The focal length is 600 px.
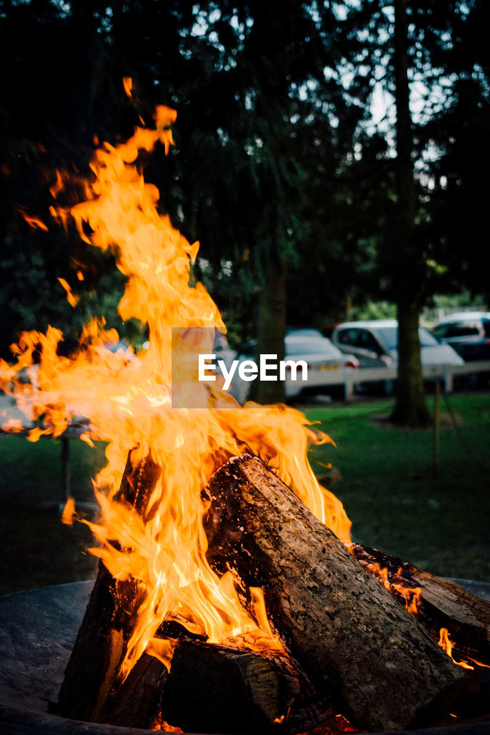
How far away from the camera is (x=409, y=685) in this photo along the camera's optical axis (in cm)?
175

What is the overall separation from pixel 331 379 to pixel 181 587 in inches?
460

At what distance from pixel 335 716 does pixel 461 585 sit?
89 cm

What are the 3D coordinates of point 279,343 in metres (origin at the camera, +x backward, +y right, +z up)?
(-8.36, 0.48, 0.34)

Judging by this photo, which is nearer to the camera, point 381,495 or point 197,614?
point 197,614

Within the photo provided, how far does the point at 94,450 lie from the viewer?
9.43 metres

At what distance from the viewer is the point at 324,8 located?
6965 mm

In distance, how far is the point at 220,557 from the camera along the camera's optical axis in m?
2.11

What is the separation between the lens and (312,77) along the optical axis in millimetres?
7359

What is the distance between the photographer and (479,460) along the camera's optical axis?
8062 mm

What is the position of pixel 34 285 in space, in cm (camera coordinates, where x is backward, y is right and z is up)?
(-1373, -480, 188)

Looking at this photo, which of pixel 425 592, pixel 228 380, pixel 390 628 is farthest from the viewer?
pixel 228 380

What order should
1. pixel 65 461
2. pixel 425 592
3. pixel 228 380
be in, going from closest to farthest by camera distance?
pixel 425 592 < pixel 228 380 < pixel 65 461

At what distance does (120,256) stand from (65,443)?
78.3 inches

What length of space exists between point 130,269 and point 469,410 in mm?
11082

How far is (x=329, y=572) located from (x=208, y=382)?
3.35 feet

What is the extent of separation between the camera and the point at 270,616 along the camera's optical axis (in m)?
1.93

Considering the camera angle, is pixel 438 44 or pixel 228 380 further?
pixel 438 44

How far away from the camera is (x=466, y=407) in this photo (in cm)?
1283

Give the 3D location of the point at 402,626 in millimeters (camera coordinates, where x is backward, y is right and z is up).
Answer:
(-1893, 497, -816)

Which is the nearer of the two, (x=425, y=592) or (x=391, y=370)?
(x=425, y=592)

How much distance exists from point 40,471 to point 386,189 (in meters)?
7.84

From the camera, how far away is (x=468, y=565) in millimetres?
4453
